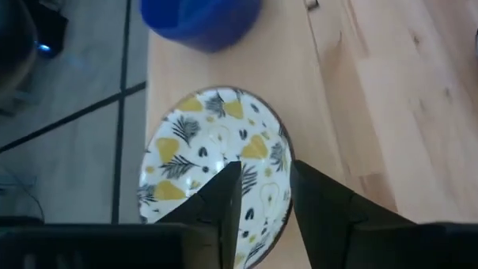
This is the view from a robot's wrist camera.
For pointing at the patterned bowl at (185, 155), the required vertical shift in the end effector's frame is down.
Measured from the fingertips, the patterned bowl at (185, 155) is 10.8 cm away.
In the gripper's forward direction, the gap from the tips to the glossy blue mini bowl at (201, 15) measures 12.3 cm.
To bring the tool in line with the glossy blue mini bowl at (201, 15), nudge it left.
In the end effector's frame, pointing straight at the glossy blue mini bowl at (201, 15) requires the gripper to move up.
